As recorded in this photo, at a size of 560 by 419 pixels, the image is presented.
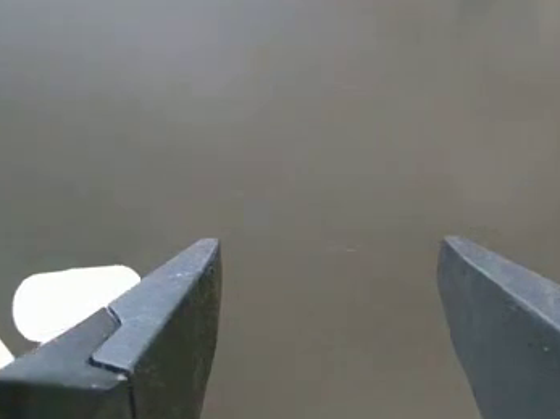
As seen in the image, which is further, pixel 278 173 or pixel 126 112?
pixel 126 112

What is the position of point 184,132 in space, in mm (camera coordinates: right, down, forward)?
(-54, -44, 302)

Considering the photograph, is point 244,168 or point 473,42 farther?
point 244,168

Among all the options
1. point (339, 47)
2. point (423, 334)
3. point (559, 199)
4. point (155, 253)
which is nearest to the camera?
point (559, 199)

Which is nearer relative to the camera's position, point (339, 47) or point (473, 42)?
point (473, 42)

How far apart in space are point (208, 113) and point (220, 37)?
0.04 m

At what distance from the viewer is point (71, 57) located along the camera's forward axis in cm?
34.2

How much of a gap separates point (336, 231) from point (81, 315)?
0.435 ft

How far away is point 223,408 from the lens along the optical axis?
283 mm

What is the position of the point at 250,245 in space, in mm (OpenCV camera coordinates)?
(-15, 19, 281)

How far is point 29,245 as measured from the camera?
0.35 m

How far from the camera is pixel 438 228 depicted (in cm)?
24.1

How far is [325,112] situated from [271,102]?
1.22 inches

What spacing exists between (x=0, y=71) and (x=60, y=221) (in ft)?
0.41

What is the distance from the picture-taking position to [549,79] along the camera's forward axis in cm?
22.3

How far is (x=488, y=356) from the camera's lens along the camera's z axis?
0.09m

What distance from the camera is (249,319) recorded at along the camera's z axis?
0.28 metres

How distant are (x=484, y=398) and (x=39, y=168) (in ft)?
1.07

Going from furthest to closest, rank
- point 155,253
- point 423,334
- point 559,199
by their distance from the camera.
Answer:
1. point 155,253
2. point 423,334
3. point 559,199

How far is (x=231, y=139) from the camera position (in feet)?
0.95

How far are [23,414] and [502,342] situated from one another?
71 mm

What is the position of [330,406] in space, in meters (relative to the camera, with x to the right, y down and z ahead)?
(0.024, 0.095, 0.258)

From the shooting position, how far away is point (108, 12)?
0.33 meters
